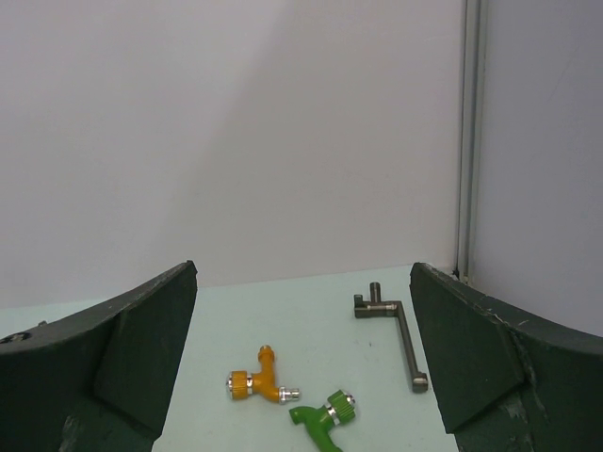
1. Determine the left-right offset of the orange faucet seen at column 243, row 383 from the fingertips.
Left 8.8 cm
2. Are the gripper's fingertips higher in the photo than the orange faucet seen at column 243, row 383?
Yes
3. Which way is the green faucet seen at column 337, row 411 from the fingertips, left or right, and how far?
Right 4.2 cm
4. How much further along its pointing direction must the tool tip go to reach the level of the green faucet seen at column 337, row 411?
3.2 cm
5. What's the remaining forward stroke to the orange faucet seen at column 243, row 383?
7.9 cm
